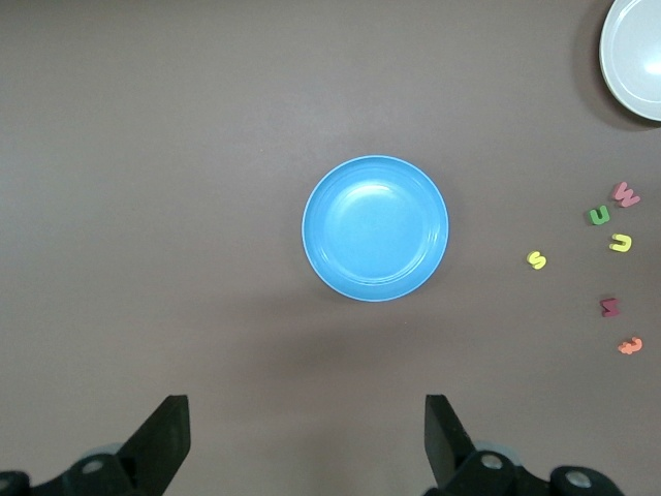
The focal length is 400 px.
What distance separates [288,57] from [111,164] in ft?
0.940

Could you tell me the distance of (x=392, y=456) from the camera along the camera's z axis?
1.997ft

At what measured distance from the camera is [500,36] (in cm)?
52.7

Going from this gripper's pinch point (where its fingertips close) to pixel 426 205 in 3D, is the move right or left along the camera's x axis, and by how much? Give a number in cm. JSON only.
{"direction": "right", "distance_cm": 13.7}

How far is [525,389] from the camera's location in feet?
1.946

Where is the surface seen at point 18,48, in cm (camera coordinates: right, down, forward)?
(-42.3, -27.4, 53.3)

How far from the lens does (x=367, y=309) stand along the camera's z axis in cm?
57.8

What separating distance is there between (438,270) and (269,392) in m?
0.308

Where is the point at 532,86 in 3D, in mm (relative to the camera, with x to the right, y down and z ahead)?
(268, -224, 535)

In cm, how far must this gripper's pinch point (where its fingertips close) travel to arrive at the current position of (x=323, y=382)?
44.9

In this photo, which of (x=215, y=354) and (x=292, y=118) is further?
(x=215, y=354)

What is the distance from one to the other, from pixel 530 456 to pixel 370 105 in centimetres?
57.3

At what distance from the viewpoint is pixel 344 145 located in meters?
0.548

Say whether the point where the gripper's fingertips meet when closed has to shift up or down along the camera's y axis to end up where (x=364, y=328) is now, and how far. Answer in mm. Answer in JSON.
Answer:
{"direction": "down", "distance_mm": 47}

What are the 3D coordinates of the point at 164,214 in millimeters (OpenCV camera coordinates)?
(-238, -54, 562)

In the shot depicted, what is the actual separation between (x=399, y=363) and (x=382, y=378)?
0.034m

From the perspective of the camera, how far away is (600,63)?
0.518 meters

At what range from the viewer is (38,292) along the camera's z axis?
0.579 meters

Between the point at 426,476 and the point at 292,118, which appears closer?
the point at 292,118

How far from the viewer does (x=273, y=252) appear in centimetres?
56.9

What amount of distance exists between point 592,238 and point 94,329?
0.732 m

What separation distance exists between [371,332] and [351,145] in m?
0.267

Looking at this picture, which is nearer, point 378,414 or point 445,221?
point 445,221

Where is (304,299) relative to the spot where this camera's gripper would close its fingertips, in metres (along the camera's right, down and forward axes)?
(-0.032, 0.005, 0.413)

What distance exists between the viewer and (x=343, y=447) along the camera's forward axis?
0.608 m
